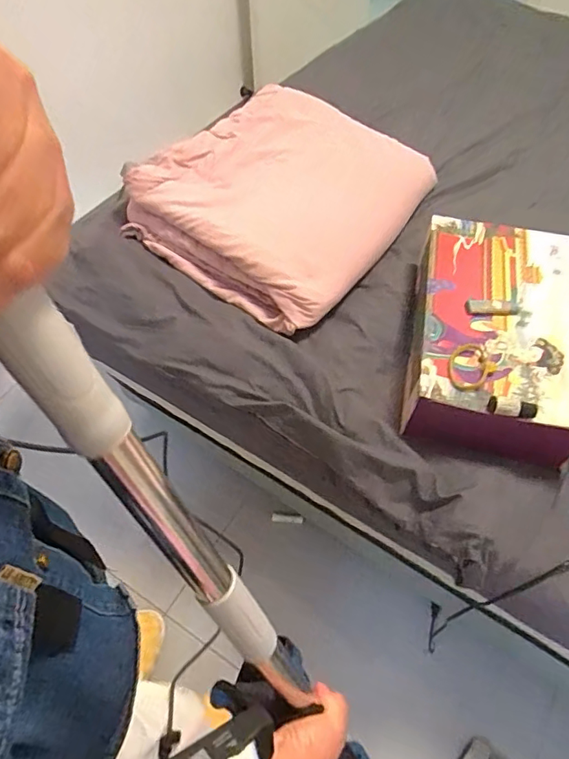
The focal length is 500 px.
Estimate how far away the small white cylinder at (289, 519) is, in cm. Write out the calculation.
Opposite edges: (271, 517), (304, 520)
Actual size ~ 8.3 cm
Apparent size = sqrt((304 - 271)**2 + (520 - 517)**2) = 33 px
Depth = focal length * actual size / apparent size = 500 * 8.3 / 33 = 125.8 cm
